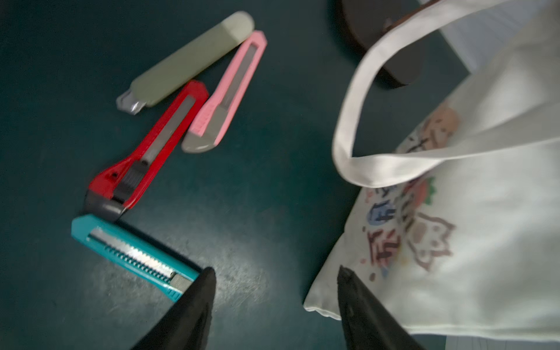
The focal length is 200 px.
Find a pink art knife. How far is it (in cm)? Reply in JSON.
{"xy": [213, 119], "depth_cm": 21.7}
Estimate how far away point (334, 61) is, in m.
0.30
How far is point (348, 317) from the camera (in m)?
0.09
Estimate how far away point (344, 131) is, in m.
0.18
